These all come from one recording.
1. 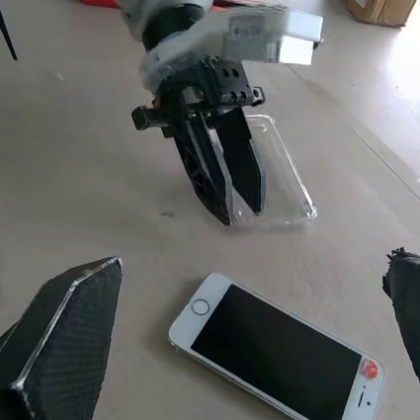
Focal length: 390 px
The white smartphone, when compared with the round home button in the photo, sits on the right.
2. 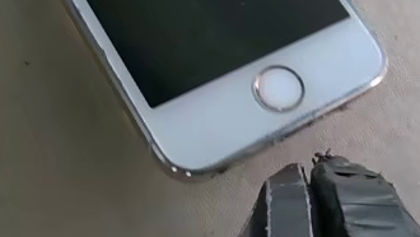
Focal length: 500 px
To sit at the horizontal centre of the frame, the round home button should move left.
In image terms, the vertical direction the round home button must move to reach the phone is up.
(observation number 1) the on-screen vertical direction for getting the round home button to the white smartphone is down
